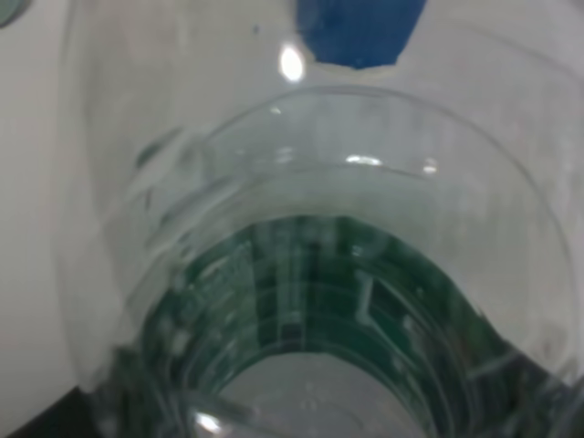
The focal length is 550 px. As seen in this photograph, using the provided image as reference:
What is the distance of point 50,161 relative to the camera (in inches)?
8.52

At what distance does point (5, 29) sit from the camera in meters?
0.25

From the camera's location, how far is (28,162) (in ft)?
0.70

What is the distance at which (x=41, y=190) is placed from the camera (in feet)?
0.68

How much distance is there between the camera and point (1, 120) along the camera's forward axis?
0.725 feet

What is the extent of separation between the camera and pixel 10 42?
24.8cm

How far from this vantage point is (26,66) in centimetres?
24.1

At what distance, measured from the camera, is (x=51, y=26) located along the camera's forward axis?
25.8 centimetres
